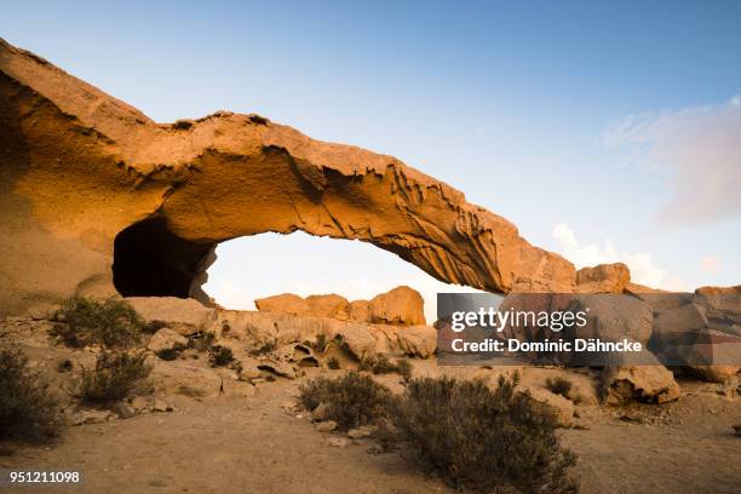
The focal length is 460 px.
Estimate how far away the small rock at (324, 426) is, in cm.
598.8
